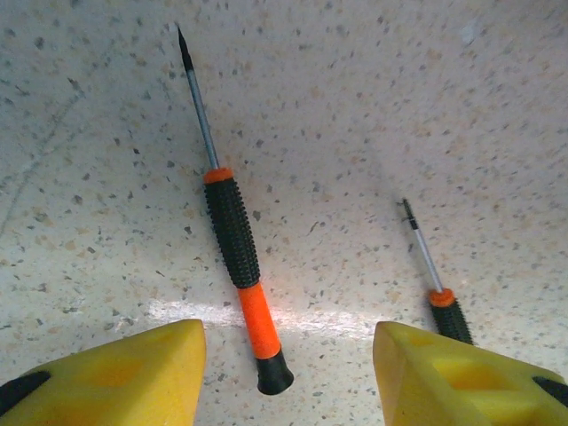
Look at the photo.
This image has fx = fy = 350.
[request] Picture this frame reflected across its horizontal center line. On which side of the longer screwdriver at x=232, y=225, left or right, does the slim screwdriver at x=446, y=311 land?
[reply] right
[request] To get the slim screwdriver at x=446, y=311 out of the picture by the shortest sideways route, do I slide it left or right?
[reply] right
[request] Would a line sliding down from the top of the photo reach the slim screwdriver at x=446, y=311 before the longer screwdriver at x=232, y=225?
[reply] no
